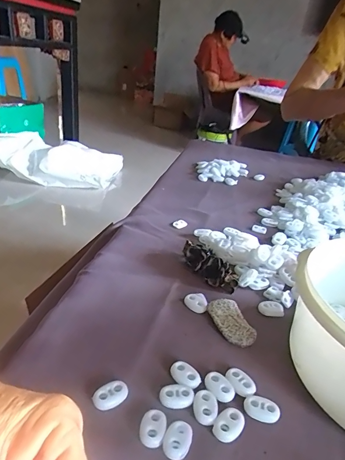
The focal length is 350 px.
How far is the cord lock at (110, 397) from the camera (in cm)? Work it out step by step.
Edges: (93, 404), (127, 386)
True span ≈ 2.5 cm
Span in pixels = √((127 - 93)² + (404 - 386)²) = 38 px
Distance from the camera = focal length × true span / span in pixels = 350 × 2.5 / 38 = 23.0 cm
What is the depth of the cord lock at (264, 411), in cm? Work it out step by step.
Edges: (243, 402), (280, 417)
True span ≈ 2.6 cm
Span in pixels = √((280 - 243)² + (417 - 402)²) = 40 px
Distance from the camera = focal length × true span / span in pixels = 350 × 2.6 / 40 = 22.8 cm
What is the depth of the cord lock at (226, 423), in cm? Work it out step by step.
Edges: (239, 410), (218, 440)
True span ≈ 2.2 cm
Span in pixels = √((239 - 218)² + (440 - 410)²) = 37 px
Distance from the camera = focal length × true span / span in pixels = 350 × 2.2 / 37 = 20.8 cm
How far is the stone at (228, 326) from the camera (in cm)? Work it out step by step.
Edges: (215, 299), (248, 346)
True span ≈ 4.8 cm
Span in pixels = √((248 - 215)² + (346 - 299)²) = 57 px
Distance from the camera = focal length × true span / span in pixels = 350 × 4.8 / 57 = 29.5 cm
